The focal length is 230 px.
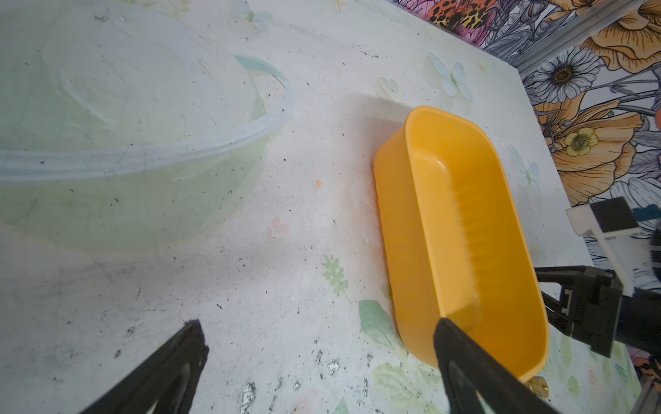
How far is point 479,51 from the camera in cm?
54.5

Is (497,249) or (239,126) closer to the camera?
(239,126)

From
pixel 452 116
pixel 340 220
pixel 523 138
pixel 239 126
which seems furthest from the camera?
pixel 523 138

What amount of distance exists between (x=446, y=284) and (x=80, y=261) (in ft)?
1.101

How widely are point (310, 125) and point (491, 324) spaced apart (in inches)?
11.87

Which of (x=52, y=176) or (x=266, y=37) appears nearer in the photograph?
(x=52, y=176)

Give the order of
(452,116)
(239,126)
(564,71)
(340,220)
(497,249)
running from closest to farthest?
1. (239,126)
2. (340,220)
3. (452,116)
4. (497,249)
5. (564,71)

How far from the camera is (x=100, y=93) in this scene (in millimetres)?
165

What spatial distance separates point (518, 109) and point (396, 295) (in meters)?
0.586

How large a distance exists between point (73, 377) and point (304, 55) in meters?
0.317

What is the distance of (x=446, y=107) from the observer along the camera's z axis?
1.333 feet

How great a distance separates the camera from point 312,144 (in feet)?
0.810

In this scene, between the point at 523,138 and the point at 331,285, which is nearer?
the point at 331,285

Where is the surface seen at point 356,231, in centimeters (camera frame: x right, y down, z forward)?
(2.6, 2.4, 24.7)

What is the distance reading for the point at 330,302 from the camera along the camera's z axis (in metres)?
0.213

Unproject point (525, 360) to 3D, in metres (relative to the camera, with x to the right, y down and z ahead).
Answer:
(0.184, 0.135, 0.234)

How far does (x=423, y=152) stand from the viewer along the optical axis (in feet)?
1.069

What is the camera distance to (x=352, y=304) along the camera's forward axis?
0.735 ft

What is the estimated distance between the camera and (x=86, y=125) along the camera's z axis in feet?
0.512

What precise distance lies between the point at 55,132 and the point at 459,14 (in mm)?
663

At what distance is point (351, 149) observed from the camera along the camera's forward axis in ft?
0.896

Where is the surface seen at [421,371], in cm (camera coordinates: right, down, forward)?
(9.0, 15.3, 24.3)

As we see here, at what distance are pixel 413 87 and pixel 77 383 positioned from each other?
453mm
